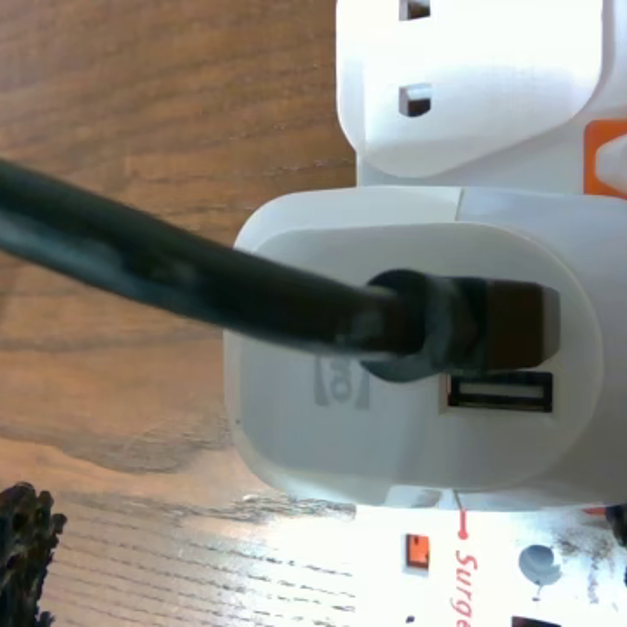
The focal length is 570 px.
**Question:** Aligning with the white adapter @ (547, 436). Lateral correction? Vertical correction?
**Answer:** It needs 0.03m right and 0.03m up.

